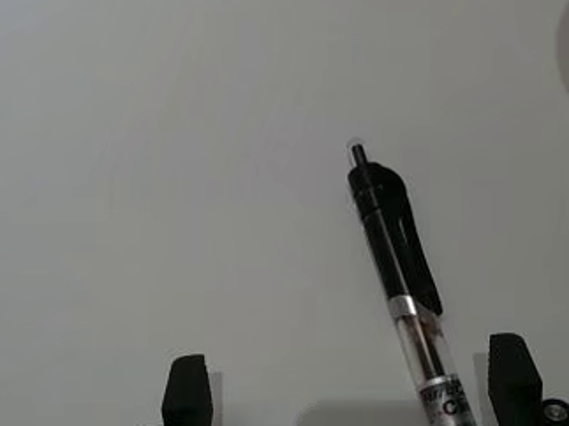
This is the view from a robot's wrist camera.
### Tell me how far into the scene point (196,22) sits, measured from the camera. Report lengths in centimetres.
Maybe 25.7 cm.

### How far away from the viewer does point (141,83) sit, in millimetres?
248 mm, roughly.

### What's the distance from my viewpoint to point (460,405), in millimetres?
189 mm or so.

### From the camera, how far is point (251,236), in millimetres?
Depth: 221 mm.

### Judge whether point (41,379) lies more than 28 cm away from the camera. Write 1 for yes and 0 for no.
0

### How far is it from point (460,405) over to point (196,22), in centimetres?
Approximately 16.2 cm.

